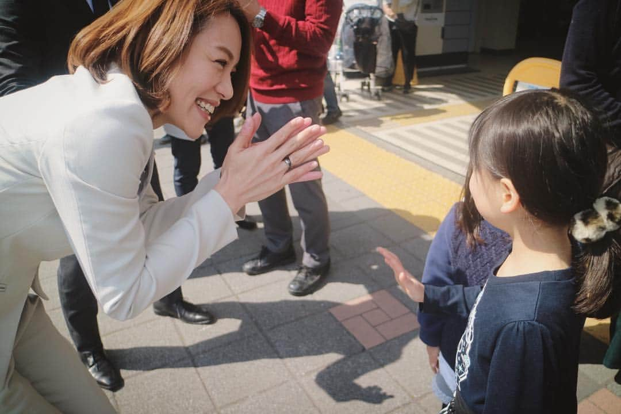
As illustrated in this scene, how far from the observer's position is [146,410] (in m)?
2.18

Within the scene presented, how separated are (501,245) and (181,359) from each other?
1803 mm

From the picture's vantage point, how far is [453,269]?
5.52 ft

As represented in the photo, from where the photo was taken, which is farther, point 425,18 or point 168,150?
point 425,18

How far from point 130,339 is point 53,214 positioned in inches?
64.7

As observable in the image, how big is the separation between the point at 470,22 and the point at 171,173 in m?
8.84

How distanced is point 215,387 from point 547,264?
1.74m

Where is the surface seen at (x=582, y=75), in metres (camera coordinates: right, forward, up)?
(1.26, 2.06, 0.61)

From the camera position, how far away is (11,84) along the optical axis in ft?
5.65

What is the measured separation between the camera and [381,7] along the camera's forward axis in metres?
8.72

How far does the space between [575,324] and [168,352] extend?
2088 millimetres

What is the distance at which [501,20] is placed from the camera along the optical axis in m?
12.6

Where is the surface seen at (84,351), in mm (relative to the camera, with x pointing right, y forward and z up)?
(-1195, 2359, -761)

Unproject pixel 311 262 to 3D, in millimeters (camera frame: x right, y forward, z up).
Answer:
(10, 3074, -382)

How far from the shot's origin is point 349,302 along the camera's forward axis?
292 centimetres

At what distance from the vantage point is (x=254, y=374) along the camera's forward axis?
237 cm

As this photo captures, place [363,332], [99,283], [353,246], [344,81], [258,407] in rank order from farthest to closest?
1. [344,81]
2. [353,246]
3. [363,332]
4. [258,407]
5. [99,283]

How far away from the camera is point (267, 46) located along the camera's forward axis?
2764mm

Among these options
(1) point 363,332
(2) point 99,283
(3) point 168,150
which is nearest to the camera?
(2) point 99,283

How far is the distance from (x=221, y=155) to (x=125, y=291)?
2502mm

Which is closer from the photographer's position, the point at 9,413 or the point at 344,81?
the point at 9,413

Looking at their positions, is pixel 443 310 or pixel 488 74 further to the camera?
pixel 488 74

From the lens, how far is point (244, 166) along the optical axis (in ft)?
4.48
